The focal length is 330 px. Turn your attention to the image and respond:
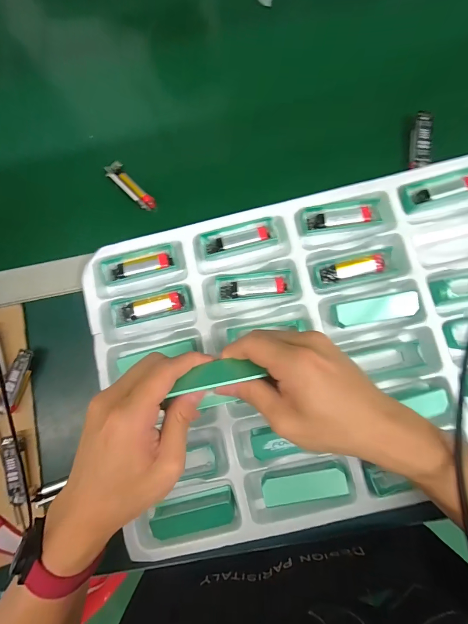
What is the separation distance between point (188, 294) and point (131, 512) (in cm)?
20.2

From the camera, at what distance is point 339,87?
0.474m

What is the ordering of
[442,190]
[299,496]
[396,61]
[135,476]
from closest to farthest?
1. [135,476]
2. [299,496]
3. [442,190]
4. [396,61]

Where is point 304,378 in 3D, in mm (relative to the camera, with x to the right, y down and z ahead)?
(45, 42, 208)

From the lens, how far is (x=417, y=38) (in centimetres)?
41.3

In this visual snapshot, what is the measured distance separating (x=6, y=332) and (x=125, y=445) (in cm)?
26.7

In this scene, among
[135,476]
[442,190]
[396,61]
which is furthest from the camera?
[396,61]

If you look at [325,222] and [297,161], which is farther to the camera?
[297,161]

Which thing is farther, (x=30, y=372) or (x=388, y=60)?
(x=388, y=60)

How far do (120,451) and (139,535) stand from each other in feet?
0.599

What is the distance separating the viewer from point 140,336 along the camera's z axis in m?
0.361

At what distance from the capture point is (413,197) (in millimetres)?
347

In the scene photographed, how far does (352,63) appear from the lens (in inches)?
17.95

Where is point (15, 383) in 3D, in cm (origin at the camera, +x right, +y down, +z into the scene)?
(-23.1, 7.6, 34.7)

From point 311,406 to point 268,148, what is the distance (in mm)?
467

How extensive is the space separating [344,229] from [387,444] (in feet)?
0.732

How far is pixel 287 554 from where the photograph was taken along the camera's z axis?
30.4cm

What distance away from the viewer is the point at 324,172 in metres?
0.516

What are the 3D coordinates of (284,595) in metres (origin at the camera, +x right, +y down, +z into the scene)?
(0.039, 0.219, 0.253)

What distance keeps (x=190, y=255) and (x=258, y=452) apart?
0.694 feet

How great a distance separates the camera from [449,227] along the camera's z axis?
0.347 meters

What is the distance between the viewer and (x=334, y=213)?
34.7 cm

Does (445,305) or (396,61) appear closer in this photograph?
(445,305)
